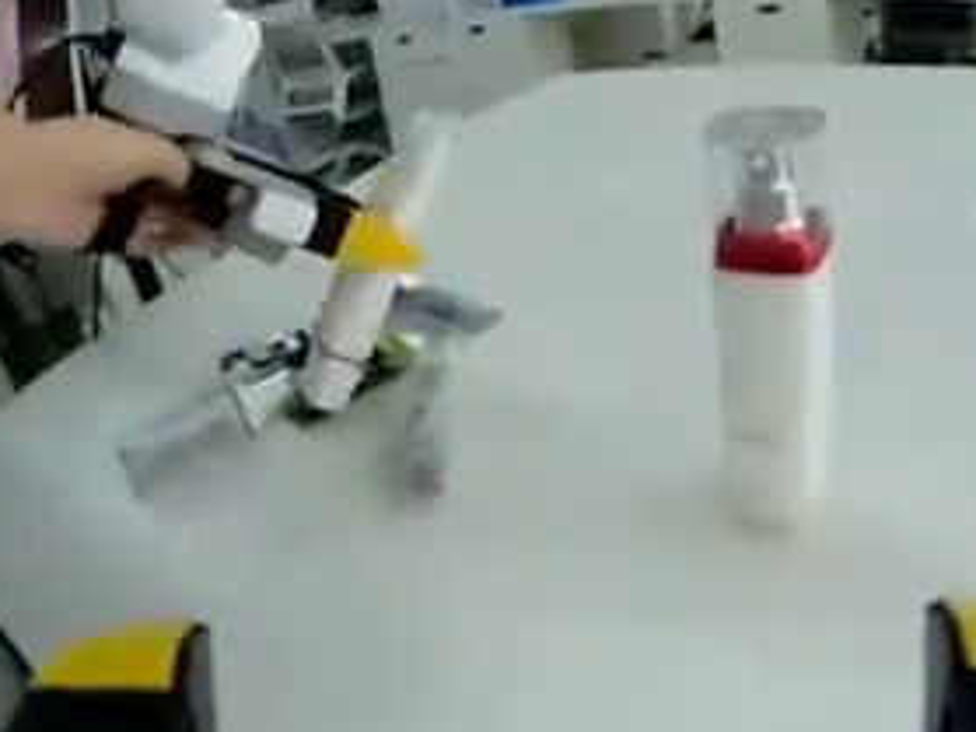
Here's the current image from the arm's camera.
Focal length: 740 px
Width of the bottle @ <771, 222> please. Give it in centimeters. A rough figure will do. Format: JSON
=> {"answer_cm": 4}
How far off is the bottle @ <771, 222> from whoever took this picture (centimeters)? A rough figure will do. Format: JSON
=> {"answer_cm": 23}
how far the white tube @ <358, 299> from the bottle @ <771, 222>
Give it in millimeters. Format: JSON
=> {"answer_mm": 238}
